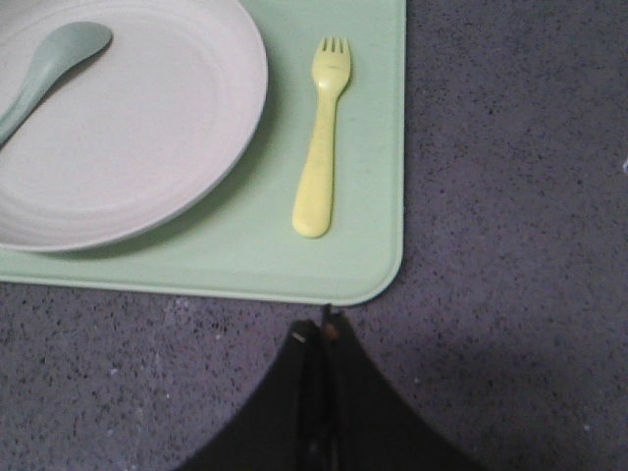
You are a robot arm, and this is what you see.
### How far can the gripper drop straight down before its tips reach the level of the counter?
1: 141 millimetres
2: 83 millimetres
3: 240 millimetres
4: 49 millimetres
1

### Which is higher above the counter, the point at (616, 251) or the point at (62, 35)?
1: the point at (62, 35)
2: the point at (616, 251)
1

